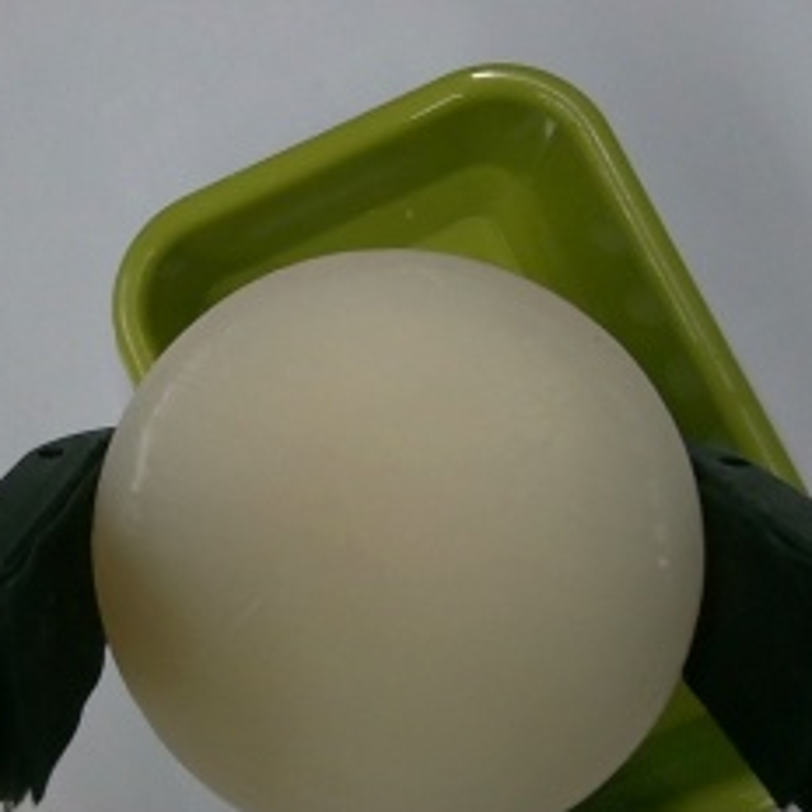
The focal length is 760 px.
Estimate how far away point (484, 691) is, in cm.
7.3
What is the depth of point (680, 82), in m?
0.16
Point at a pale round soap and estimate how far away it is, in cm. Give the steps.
Pixel: (400, 516)
Opposite edges: (96, 546), (701, 546)
Size in pixels = 701 - 96 = 605 px
True size ≈ 6.3 cm
Depth = focal length · true size / size in pixels = 760 · 6.3 / 605 = 7.9 cm
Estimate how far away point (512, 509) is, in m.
0.07
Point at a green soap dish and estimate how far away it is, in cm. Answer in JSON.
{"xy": [477, 169], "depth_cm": 14.6}
